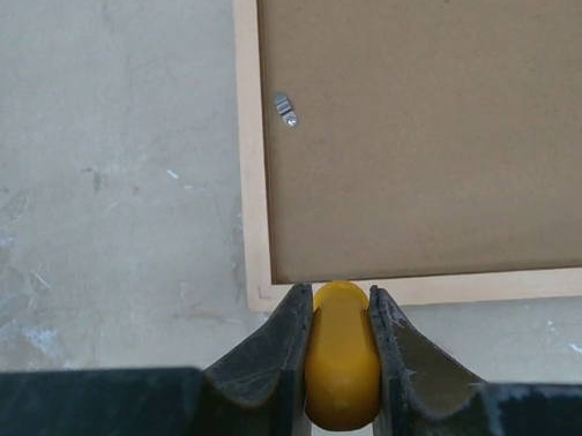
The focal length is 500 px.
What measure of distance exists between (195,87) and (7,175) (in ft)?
0.477

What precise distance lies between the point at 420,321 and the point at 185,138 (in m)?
0.182

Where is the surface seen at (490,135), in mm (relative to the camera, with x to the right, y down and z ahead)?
(110, -45, 264)

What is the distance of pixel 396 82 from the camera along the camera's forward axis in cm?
28.0

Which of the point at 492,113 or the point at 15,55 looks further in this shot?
the point at 15,55

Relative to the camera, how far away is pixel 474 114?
0.876 ft

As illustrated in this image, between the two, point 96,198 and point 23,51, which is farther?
point 23,51

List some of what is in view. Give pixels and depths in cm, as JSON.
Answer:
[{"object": "plain cork-brown backing board", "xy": [545, 103], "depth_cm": 25.7}]

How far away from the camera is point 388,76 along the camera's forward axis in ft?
0.924

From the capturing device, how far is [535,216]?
0.256 m

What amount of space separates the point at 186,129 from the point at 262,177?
6.8 centimetres

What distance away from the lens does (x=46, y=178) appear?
35.1 centimetres

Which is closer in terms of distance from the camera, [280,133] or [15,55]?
[280,133]

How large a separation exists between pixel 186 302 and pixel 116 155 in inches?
4.19

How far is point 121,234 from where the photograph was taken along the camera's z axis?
334 mm

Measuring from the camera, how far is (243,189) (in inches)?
11.59

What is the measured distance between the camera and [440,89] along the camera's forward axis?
0.273 m

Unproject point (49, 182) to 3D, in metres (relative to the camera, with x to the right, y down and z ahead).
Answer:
(-0.158, -0.023, 0.351)
